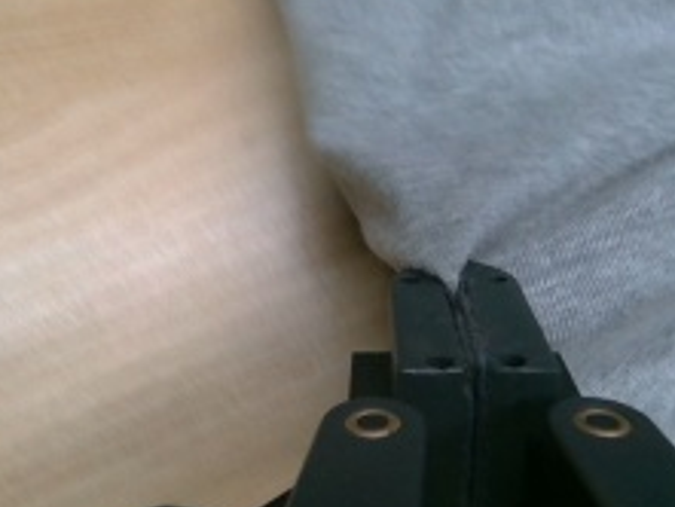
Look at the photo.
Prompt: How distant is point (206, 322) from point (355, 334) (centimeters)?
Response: Going straight from point (355, 334) to point (206, 322) covers 3.1cm.

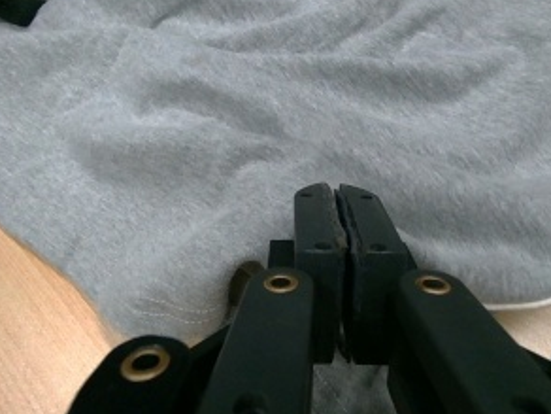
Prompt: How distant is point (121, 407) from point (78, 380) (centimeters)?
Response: Going straight from point (78, 380) to point (121, 407) covers 13.5cm.

